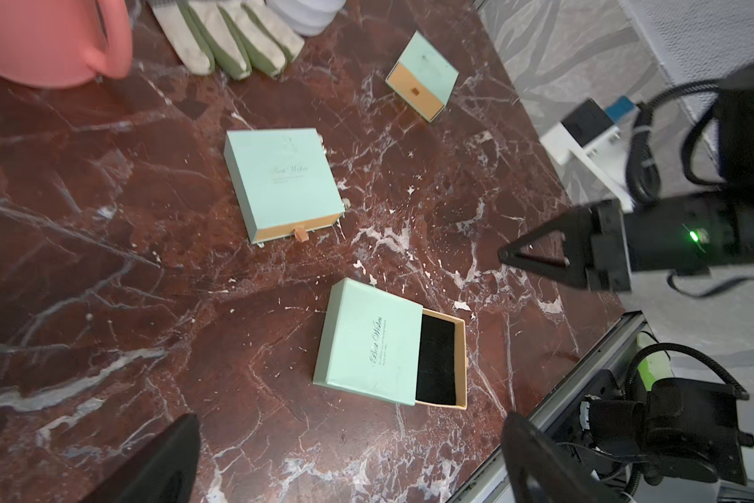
Q: Suppose you stand behind the camera facing the same way. Which shoulder, left or right, is the marble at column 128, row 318 closer to?
A: left
Q: Is the marble more or less of a hazard to an arm working on the left side of the view than to one on the right?
A: more
